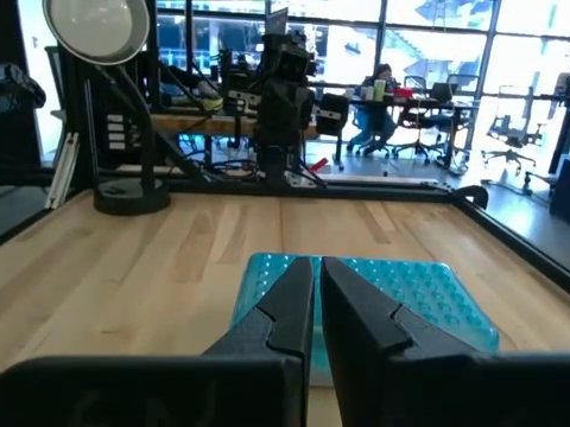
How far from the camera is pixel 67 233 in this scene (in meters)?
0.545

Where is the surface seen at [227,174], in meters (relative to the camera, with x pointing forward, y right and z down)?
(0.775, -0.115, -0.077)

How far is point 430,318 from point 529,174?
13.507ft

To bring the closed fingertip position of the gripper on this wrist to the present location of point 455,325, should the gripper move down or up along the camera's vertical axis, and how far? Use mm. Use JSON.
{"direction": "down", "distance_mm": 69}

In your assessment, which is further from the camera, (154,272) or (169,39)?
(169,39)

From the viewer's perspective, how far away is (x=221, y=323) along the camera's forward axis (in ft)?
1.235

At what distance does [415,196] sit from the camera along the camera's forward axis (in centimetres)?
77.1

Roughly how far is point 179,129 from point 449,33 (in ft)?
12.418

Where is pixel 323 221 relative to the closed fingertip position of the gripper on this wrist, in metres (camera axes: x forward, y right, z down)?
(0.538, 0.053, -0.006)

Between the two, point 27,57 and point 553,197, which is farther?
point 553,197

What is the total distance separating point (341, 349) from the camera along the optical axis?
84 mm

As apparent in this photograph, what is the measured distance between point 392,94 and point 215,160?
3.880 meters

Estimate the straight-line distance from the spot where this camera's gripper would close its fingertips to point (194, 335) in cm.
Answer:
28.2

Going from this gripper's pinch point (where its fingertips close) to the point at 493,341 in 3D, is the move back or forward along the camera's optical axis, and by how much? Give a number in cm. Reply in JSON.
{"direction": "forward", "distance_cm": 18.4}

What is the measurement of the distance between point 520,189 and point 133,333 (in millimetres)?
4182

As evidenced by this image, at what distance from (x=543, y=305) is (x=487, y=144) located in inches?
180.00

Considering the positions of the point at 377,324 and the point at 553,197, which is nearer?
the point at 377,324

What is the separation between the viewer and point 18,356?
0.319 metres

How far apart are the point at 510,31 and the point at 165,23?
3589mm

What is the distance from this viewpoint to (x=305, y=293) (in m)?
0.080

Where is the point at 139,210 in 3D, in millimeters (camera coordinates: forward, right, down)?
(626, -236, -5)

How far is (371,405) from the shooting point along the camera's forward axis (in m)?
0.067

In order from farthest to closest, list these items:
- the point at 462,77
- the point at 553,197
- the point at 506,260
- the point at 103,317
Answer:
the point at 462,77
the point at 553,197
the point at 506,260
the point at 103,317

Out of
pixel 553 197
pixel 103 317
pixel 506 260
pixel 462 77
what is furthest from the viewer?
pixel 462 77

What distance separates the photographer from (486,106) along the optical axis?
434.9cm

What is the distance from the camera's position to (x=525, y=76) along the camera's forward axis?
4.211 m

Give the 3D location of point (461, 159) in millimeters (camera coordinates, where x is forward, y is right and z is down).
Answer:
(4425, 2038, -624)
